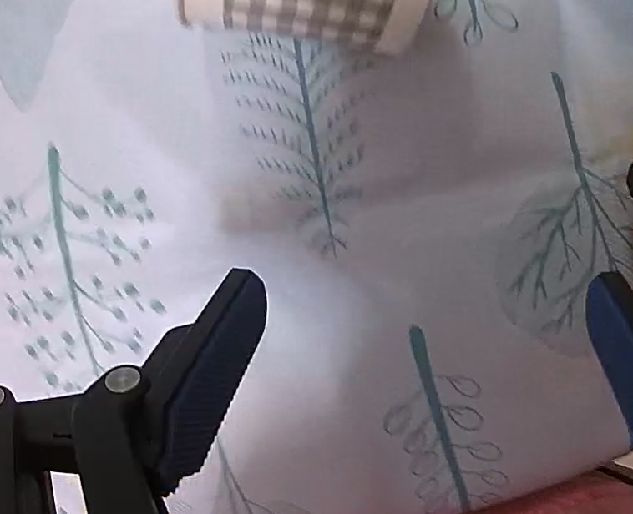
Q: what is distance of pixel column 224, row 108 to the camera
Answer in cm.
A: ~23.7 cm.
Q: what is distance of pixel column 122, row 167 to the camera
Answer in cm.
A: ~23.9 cm.
Q: what is distance of pixel column 18, row 352 to the camera
Answer in cm.
A: ~24.3 cm.
Q: what is distance of pixel column 339, row 236 to the camera
Answer in cm.
A: ~23.8 cm.
Q: what is distance of pixel column 455, row 9 to the camera
Answer in cm.
A: ~23.4 cm.
Q: what is distance of pixel column 63, row 33 to the camera
Answer in cm.
A: ~23.7 cm.
